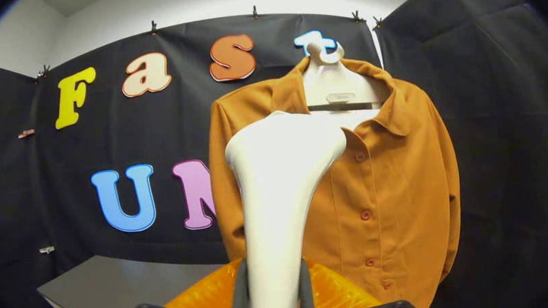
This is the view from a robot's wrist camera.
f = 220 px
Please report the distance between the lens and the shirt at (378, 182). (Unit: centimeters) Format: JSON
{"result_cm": 31.5}
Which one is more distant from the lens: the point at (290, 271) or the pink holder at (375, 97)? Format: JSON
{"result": null}
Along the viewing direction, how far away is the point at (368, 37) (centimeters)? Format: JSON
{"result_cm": 108.5}
